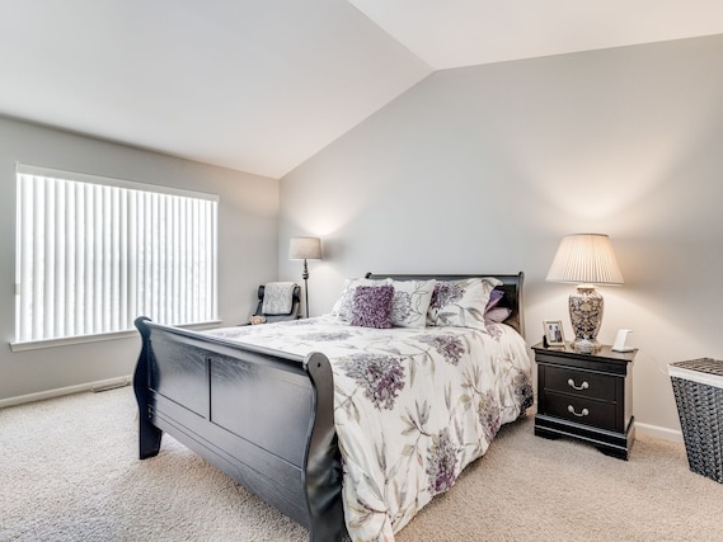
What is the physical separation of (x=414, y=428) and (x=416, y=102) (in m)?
3.10

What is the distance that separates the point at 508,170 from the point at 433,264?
3.40ft

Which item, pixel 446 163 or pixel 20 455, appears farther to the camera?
pixel 446 163

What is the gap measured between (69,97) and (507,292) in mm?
3680

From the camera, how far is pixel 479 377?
92.5 inches

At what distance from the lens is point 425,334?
7.98ft

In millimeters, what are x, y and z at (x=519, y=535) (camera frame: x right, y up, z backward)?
(661, -1106, -1620)

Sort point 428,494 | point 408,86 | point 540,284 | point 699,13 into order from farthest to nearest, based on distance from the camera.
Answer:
point 408,86, point 540,284, point 699,13, point 428,494

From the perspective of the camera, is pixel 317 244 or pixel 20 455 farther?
pixel 317 244

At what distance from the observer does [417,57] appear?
11.0 feet

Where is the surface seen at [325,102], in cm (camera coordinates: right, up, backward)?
(-34, 161, -373)

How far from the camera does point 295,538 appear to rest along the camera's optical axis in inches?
64.0

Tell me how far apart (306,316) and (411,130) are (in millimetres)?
2432

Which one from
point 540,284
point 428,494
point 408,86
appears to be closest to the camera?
point 428,494

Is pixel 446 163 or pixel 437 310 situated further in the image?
pixel 446 163

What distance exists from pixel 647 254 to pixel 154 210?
4.35 meters

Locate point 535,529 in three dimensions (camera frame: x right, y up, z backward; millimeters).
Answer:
(745, -1107, -1651)

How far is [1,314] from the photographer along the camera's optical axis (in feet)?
10.5

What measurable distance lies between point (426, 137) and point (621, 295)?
2.13 metres

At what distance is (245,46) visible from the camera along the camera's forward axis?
2.86 m

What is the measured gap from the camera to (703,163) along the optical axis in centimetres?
242

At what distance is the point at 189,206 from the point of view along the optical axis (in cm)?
434

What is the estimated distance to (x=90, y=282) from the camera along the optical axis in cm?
364
